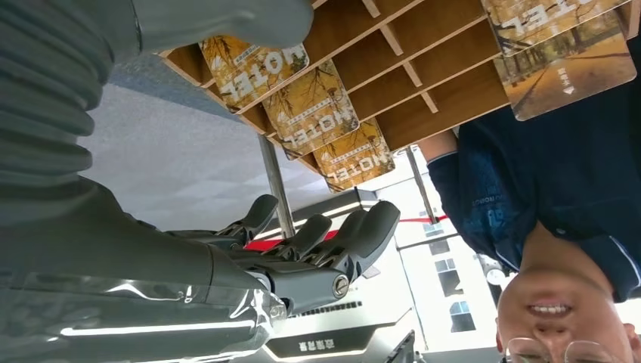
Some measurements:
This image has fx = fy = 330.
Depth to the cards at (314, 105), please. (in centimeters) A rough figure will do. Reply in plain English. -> Seen from the camera, the cards at (314, 105) lie at a depth of 18 cm.
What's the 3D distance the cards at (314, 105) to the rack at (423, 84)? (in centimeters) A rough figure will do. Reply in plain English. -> The real-world distance between the cards at (314, 105) and the rack at (423, 84) is approximately 6 cm.
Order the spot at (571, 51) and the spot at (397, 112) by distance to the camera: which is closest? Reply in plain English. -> For the spot at (571, 51) versus the spot at (397, 112), closer to the camera is the spot at (571, 51).
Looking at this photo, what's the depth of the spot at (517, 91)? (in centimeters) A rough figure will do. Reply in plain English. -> The picture puts the spot at (517, 91) at a depth of 17 cm.
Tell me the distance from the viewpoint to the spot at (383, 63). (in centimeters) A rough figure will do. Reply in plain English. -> The camera sees the spot at (383, 63) at a depth of 16 cm.
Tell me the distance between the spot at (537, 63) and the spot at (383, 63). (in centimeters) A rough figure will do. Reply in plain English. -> The real-world distance between the spot at (537, 63) and the spot at (383, 63) is approximately 8 cm.
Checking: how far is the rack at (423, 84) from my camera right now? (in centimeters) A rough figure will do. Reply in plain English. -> The camera is separated from the rack at (423, 84) by 17 cm.
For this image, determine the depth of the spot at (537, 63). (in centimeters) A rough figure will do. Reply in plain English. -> From the viewpoint of this photo, the spot at (537, 63) is 16 cm away.
